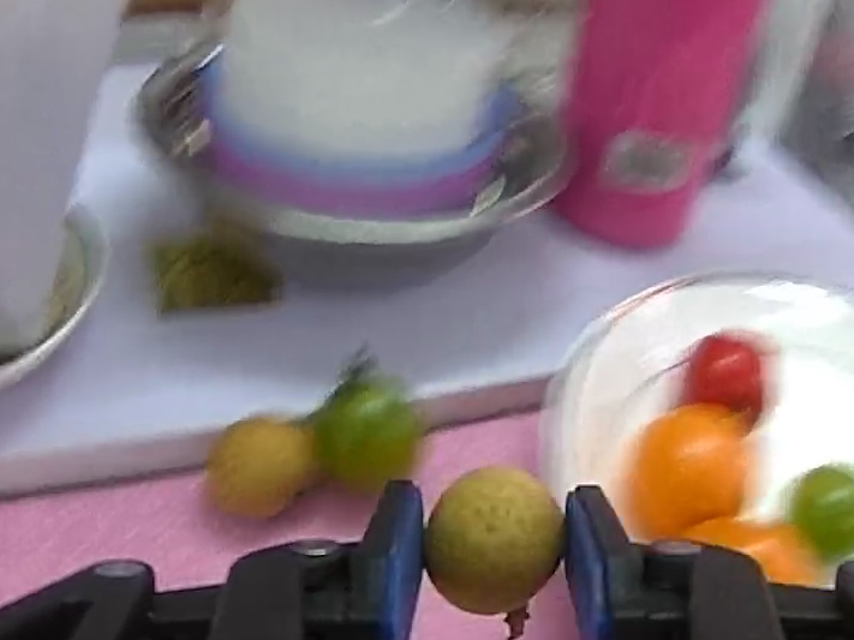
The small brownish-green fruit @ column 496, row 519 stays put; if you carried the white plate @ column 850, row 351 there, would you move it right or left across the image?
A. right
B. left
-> B
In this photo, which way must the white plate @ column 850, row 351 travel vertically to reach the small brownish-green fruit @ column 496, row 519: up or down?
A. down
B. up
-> A
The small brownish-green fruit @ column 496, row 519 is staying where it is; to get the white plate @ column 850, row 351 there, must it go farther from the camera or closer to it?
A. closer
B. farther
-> A
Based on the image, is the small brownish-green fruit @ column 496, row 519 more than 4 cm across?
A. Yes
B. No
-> B
